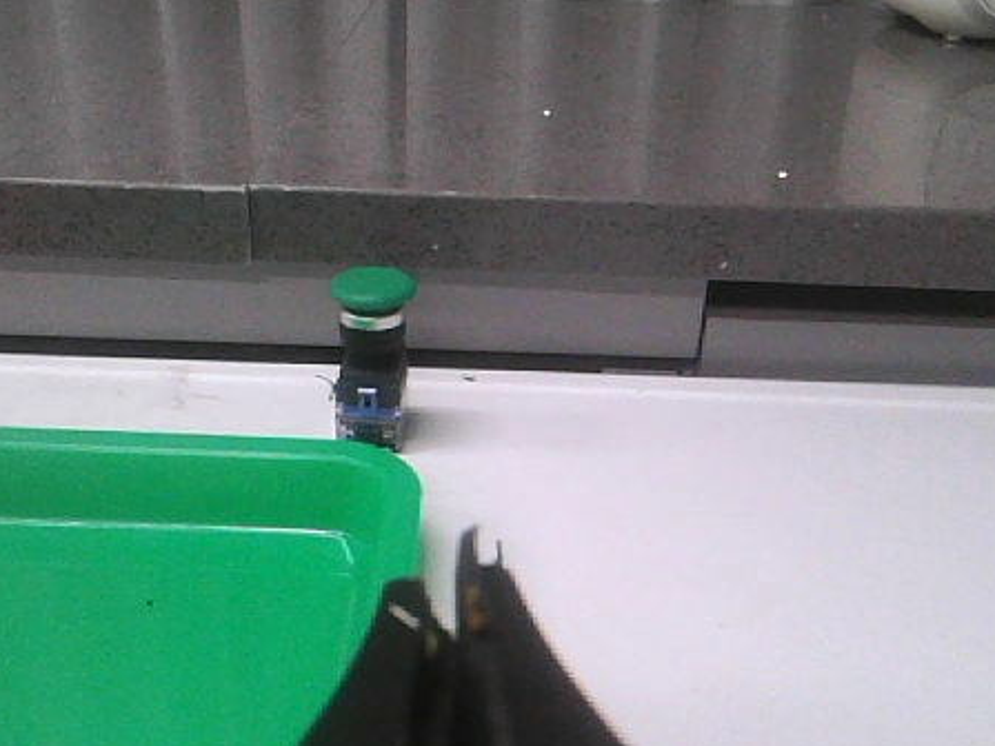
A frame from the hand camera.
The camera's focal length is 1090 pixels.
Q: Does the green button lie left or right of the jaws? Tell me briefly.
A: Left.
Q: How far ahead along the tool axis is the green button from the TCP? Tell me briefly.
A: Approx. 13.5 inches.
